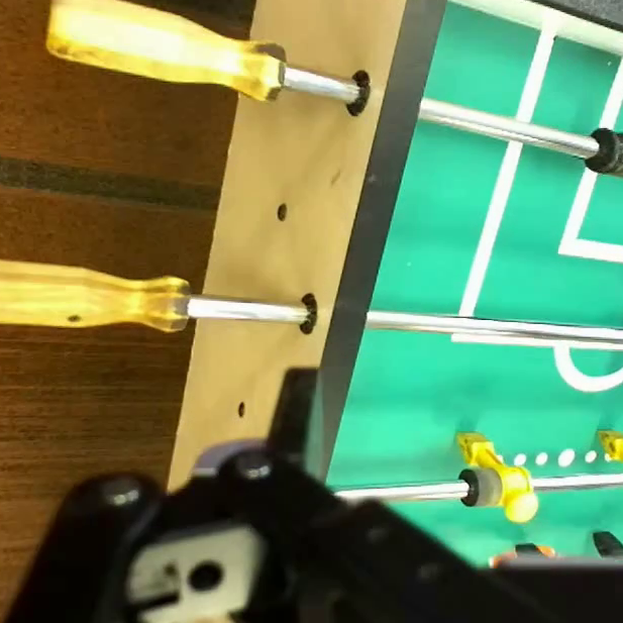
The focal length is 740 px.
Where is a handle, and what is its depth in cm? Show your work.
Pixel: (118, 35)
Edge pixels: (50, 18), (282, 76)
Span in pixels = √((282 − 50)² + (76 − 18)²) = 239 px
Real span ≈ 12.1 cm
Distance from the camera = focal length × real span / span in pixels = 740 × 12.1 / 239 = 37.5 cm
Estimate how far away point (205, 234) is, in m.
1.361
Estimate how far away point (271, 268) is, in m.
0.582
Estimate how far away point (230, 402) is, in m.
0.645
